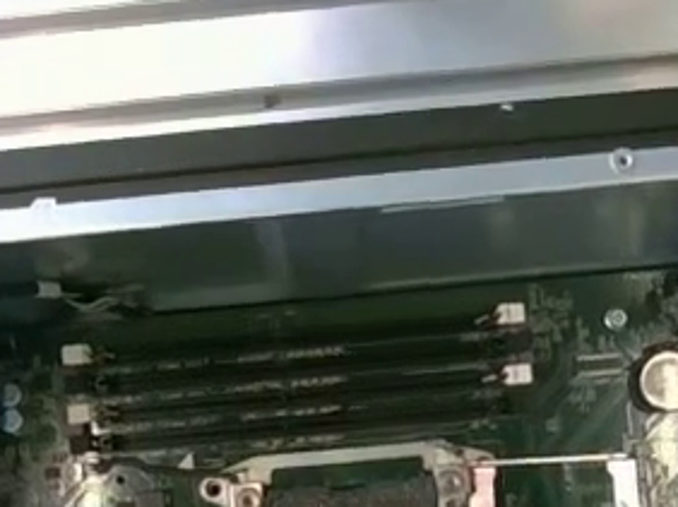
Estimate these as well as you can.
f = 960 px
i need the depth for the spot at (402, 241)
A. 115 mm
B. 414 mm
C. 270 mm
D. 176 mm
C

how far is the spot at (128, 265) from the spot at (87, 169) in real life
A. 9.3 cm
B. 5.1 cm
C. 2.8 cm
A

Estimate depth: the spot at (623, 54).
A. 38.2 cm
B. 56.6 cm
A

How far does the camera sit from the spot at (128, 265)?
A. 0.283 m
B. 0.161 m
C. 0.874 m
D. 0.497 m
A

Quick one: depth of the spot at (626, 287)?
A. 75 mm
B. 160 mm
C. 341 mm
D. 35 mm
C

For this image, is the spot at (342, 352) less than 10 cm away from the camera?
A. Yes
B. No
B

